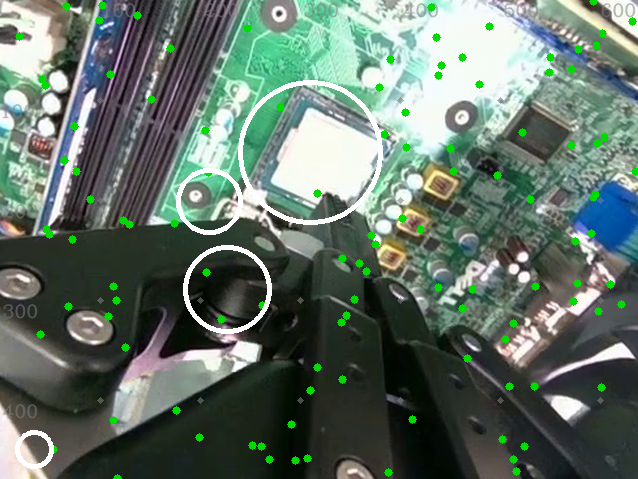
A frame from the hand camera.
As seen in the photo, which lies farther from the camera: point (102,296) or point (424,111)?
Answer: I'd go with point (424,111).
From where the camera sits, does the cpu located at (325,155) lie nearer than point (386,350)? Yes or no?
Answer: No.
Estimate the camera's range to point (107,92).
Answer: 178 mm.
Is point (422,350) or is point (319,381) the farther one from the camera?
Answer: Point (422,350) is more distant.
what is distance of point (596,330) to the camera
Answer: 176 mm or so.
